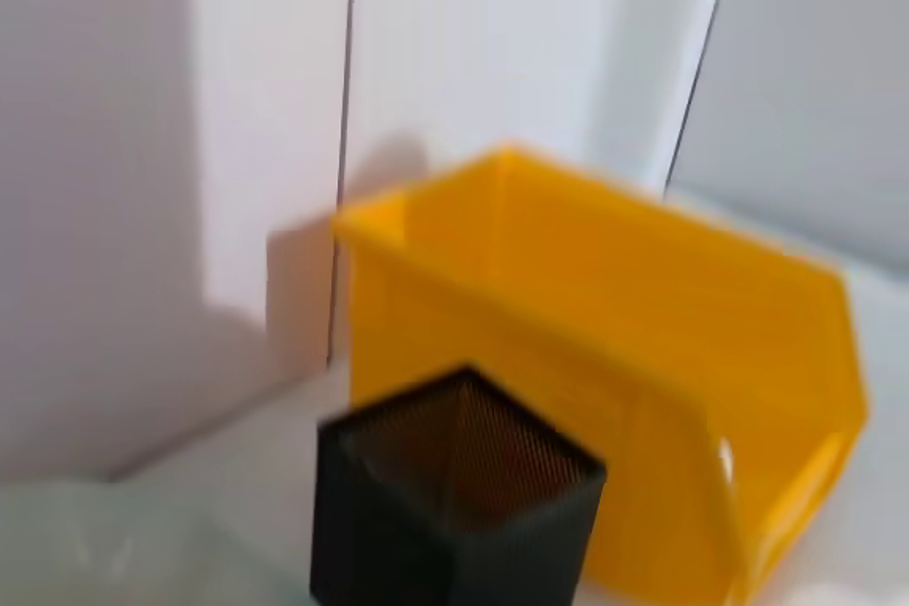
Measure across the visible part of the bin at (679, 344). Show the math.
Actual size: about 23.3 cm
Edge pixels: (352, 290), (839, 475)
Size in pixels = sqrt((839 - 352)^2 + (475 - 290)^2) = 521 px
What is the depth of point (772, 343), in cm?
45.6
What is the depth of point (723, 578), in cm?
37.9
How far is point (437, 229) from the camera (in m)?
0.47
